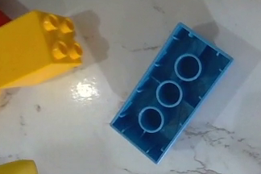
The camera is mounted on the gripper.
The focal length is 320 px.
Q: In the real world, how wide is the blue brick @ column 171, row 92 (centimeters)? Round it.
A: approximately 3 cm
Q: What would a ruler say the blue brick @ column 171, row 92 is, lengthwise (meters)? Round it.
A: approximately 0.06 m
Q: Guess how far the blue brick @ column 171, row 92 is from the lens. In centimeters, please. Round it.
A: approximately 16 cm
